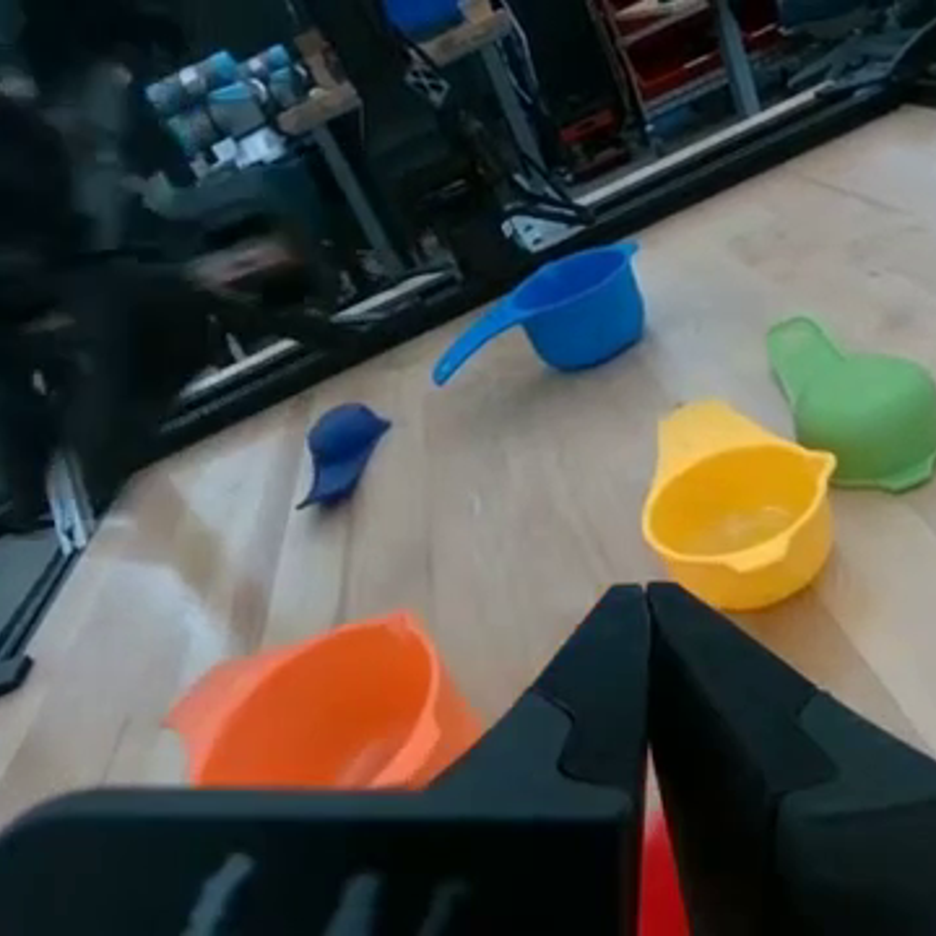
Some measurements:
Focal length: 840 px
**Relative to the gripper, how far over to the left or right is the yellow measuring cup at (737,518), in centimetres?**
Right: 5.7 centimetres

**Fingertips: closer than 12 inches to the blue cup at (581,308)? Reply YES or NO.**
NO

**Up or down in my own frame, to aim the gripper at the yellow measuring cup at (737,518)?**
Down

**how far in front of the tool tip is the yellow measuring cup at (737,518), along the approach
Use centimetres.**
19.6 centimetres

